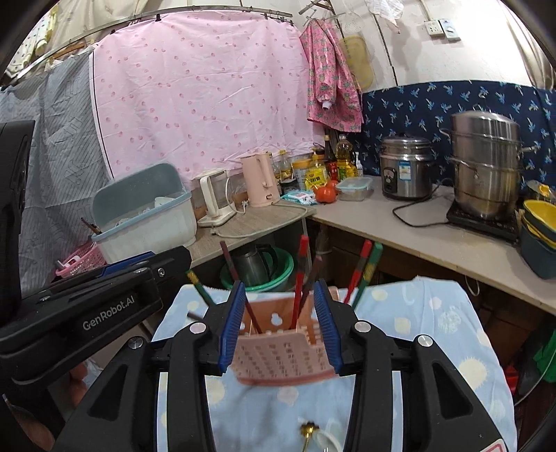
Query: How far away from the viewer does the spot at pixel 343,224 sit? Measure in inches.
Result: 28.3 in.
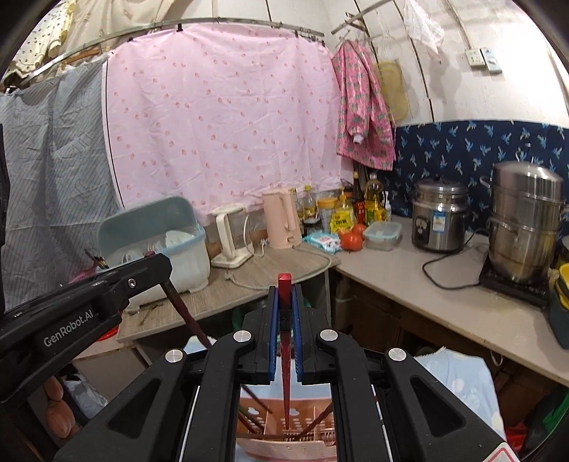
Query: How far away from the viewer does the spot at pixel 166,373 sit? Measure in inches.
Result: 2.2 in.
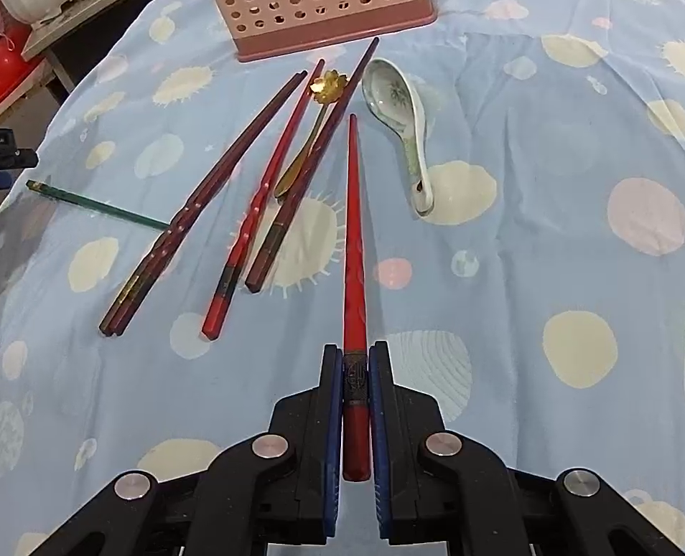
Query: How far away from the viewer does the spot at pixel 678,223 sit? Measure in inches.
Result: 6.9 in.
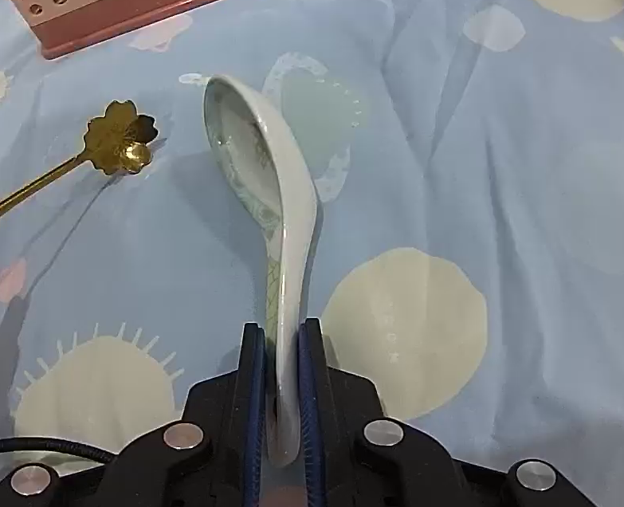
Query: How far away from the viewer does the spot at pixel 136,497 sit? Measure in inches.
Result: 2.5 in.
